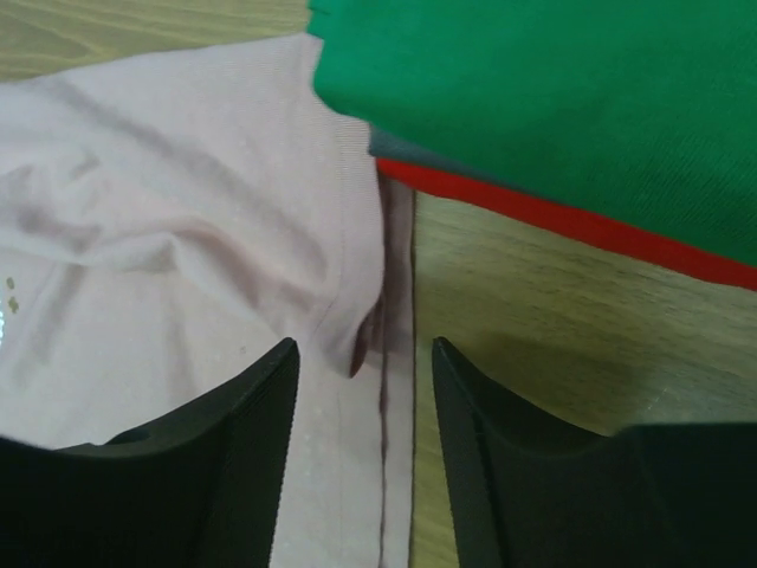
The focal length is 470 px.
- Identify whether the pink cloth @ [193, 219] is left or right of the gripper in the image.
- Left.
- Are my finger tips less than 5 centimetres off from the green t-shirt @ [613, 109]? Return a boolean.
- False
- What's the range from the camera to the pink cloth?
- 21.0 centimetres.
